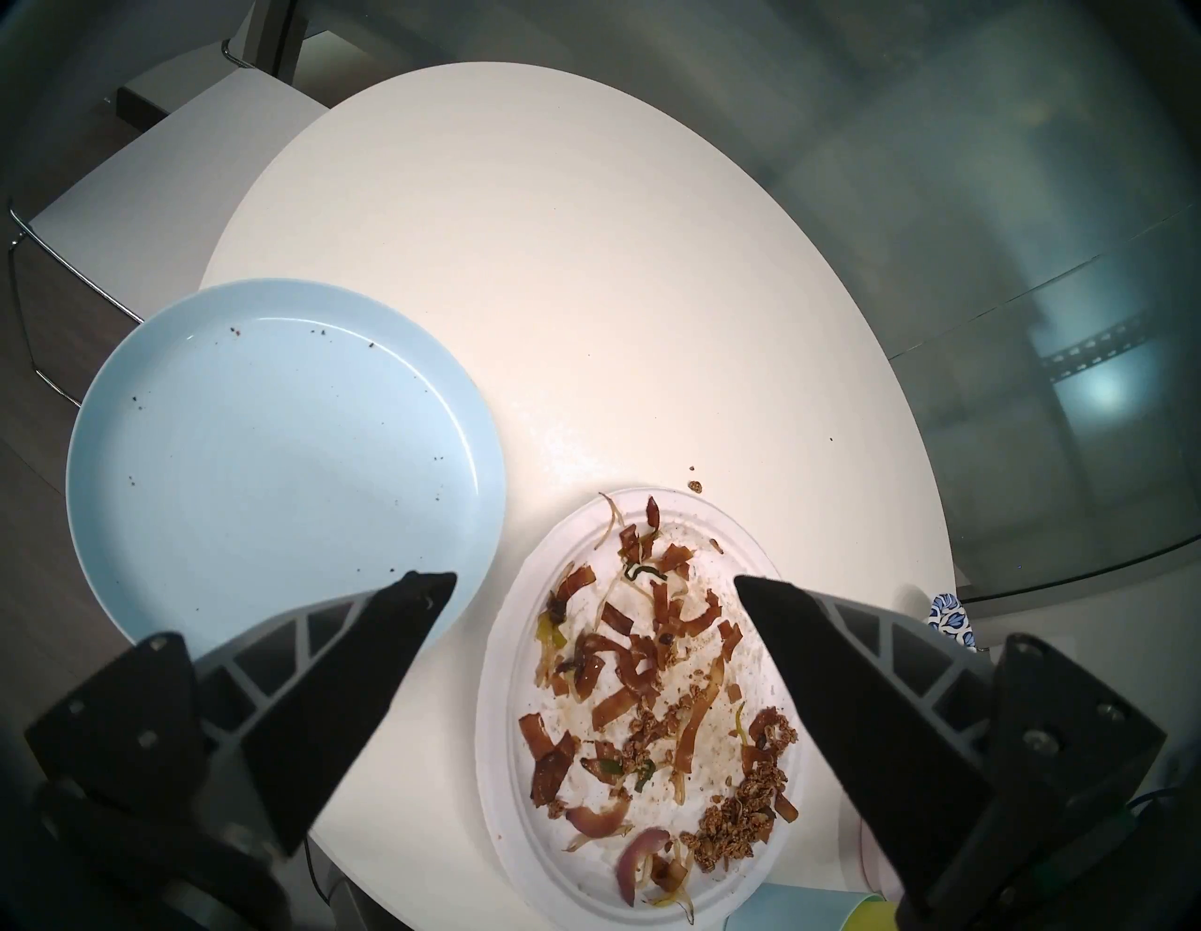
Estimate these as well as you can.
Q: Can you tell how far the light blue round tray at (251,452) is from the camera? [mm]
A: 185 mm
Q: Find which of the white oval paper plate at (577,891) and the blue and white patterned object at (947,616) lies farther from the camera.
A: the blue and white patterned object
